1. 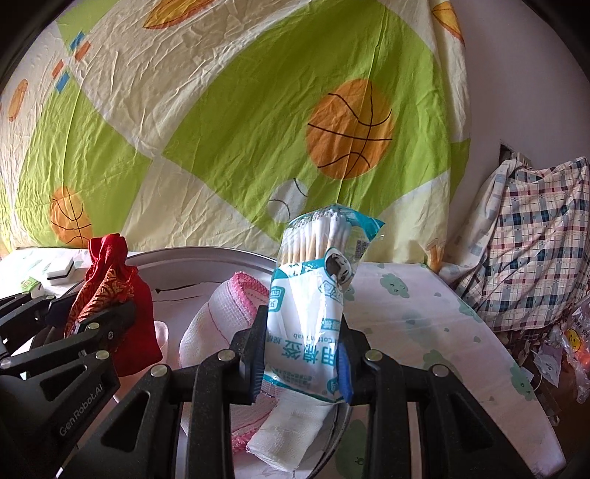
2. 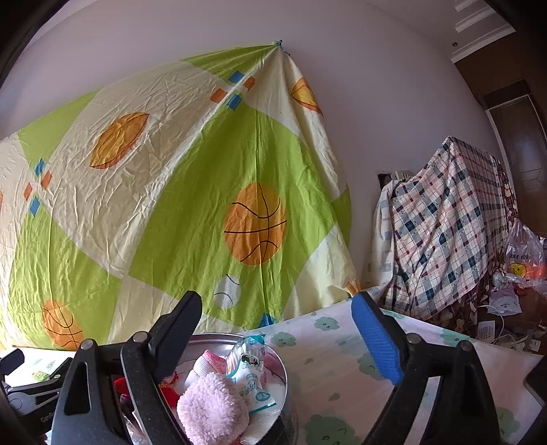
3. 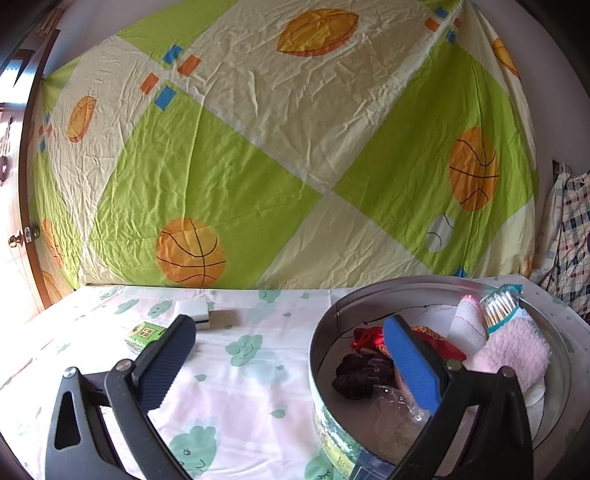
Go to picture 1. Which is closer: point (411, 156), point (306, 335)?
Point (306, 335) is nearer.
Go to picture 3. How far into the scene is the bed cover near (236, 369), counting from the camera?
It's about 22.0 centimetres away.
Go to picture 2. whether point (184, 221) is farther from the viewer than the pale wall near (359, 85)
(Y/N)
N
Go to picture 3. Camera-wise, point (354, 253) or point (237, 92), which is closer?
Point (237, 92) is nearer.
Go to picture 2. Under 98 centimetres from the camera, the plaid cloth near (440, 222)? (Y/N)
Y
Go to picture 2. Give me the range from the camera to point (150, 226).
Estimated at 35.6 centimetres.
